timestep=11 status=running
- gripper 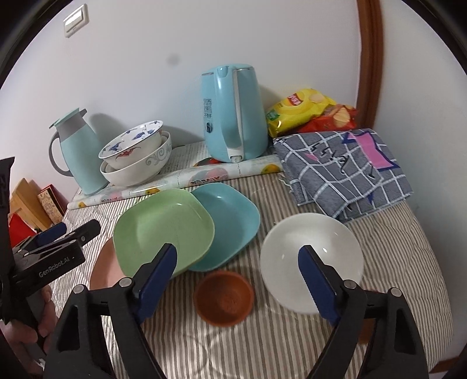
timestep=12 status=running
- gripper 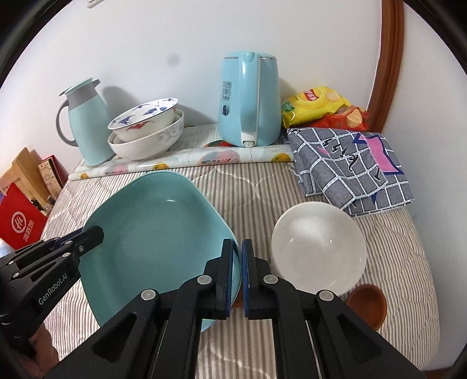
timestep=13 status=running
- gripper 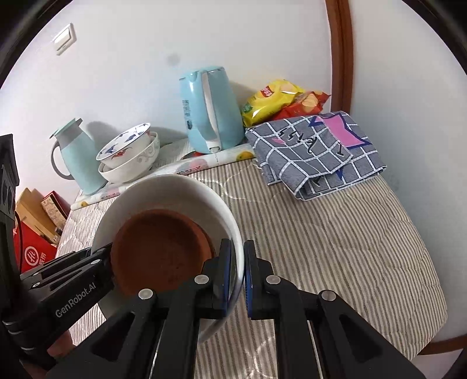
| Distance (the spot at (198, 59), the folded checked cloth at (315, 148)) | 38 cm |
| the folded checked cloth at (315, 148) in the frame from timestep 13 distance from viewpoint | 33 cm |
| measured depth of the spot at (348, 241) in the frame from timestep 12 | 19 cm |
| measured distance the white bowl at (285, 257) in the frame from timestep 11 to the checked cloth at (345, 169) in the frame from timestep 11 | 20 cm |
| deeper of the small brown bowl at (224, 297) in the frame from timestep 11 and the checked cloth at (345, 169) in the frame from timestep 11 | The checked cloth |
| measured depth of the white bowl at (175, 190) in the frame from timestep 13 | 13 cm |
